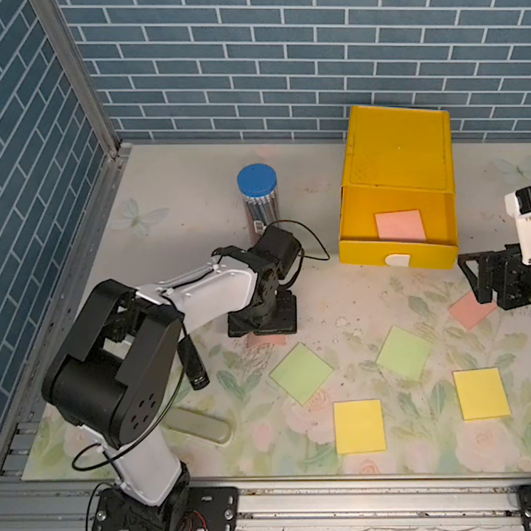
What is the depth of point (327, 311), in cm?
96.6
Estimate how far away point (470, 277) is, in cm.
67.5
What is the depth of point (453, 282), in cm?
100.3
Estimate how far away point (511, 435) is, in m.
0.832
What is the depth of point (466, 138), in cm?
126.3
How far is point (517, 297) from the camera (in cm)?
63.5
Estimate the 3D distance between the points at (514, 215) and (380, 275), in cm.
42.0
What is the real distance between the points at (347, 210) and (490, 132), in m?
0.518
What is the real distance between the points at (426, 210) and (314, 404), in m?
0.372
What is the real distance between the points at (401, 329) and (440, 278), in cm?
13.8
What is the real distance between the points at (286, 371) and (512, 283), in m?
0.444
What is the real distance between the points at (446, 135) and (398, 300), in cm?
31.9
